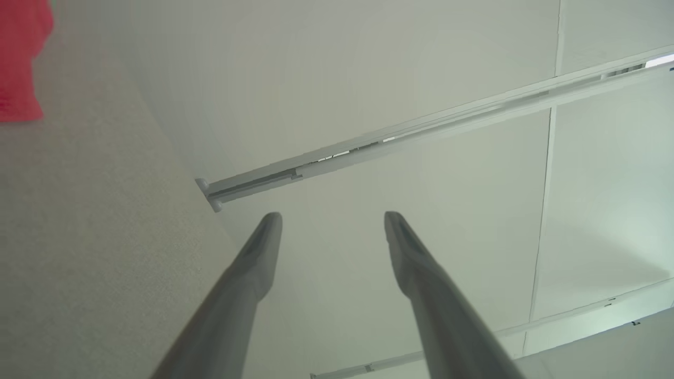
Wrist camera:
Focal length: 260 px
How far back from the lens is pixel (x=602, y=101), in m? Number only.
0.680
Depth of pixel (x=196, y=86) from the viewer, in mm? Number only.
612
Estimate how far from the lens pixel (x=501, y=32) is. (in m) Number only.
0.591
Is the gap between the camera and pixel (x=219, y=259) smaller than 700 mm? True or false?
true
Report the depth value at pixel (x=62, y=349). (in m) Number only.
0.171
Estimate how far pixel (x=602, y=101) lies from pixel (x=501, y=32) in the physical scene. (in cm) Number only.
38.0
